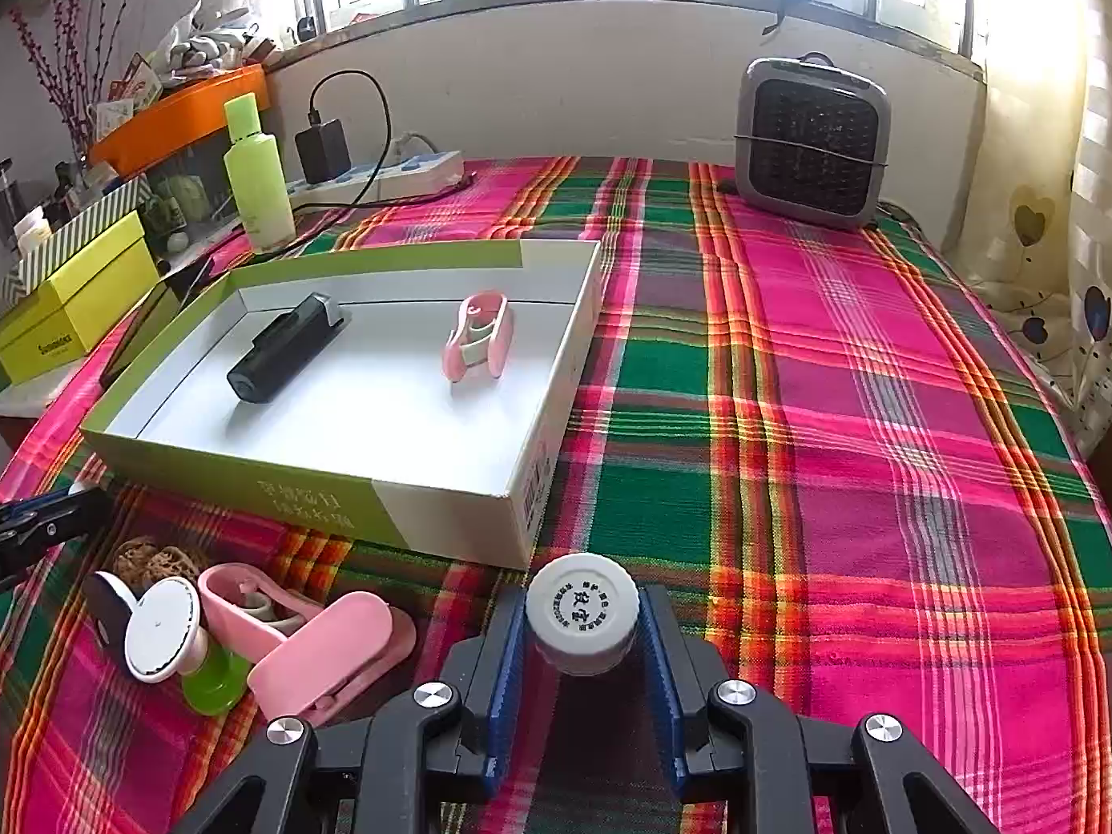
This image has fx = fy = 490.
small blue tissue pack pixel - not found
grey heater pixel - (814, 140)
pixel of the pink clip - (317, 637)
pixel of the white disc - (165, 629)
white round-capped jar visible - yes
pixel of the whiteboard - not in view
